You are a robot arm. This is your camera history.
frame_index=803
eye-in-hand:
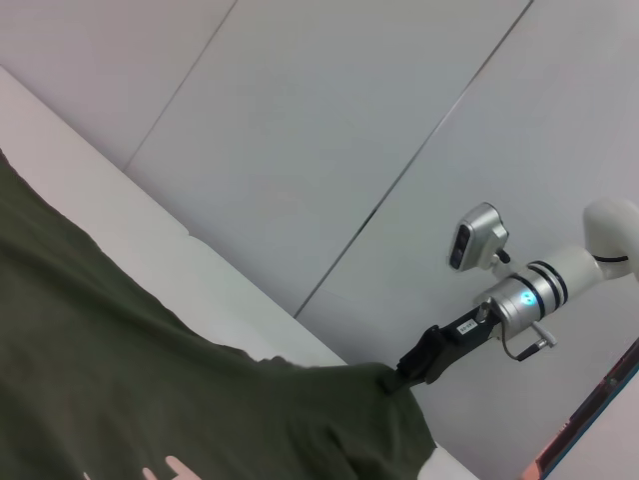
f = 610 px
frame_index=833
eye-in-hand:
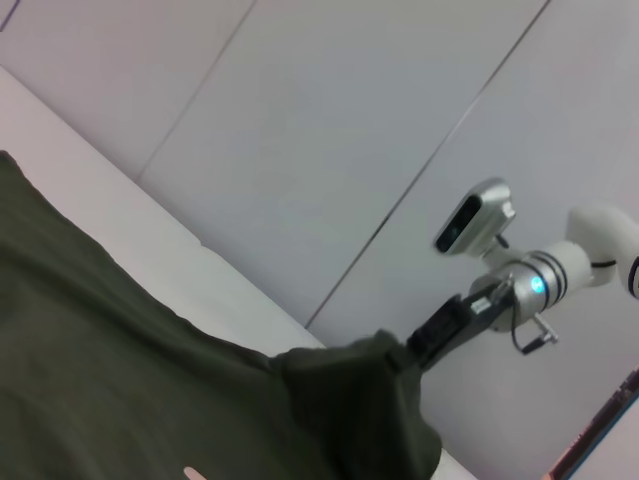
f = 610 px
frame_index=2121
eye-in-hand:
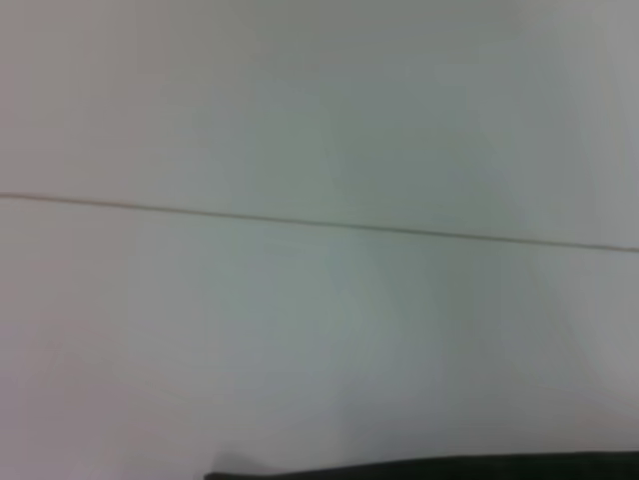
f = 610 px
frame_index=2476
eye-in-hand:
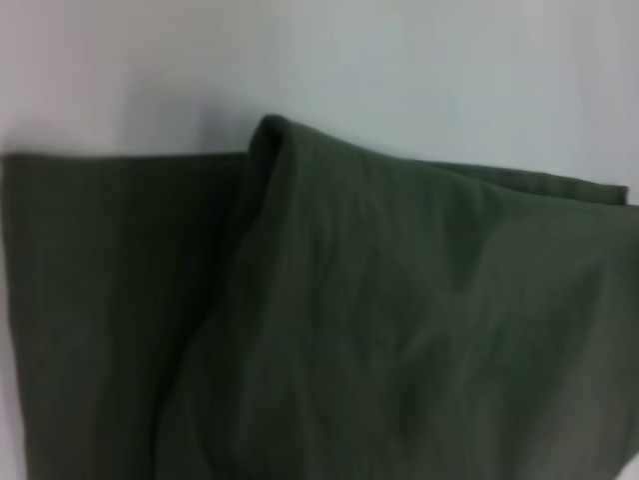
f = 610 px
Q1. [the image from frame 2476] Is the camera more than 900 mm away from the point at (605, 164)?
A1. no

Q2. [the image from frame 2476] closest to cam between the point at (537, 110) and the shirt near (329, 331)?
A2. the shirt near (329, 331)

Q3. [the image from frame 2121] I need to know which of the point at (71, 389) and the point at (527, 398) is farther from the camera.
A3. the point at (527, 398)

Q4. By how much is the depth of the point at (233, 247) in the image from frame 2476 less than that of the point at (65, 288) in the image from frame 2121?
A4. 83 mm

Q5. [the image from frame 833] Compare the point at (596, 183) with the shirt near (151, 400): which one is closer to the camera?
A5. the shirt near (151, 400)

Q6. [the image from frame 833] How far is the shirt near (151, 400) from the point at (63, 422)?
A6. about 88 mm

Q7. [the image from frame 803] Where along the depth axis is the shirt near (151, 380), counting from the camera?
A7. about 457 mm

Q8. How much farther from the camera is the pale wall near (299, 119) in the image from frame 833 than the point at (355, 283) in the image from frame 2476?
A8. 686 mm

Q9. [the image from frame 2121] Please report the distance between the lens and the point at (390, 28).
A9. about 482 mm

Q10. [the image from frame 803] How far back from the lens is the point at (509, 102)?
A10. about 830 mm

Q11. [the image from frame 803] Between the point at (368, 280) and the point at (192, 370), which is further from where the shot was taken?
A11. the point at (368, 280)

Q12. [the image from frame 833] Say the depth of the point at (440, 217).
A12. about 857 mm

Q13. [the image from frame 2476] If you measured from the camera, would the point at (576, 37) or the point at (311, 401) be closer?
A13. the point at (311, 401)

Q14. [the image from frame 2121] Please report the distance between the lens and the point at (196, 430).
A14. about 261 mm

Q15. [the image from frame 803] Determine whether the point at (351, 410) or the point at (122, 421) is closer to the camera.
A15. the point at (122, 421)

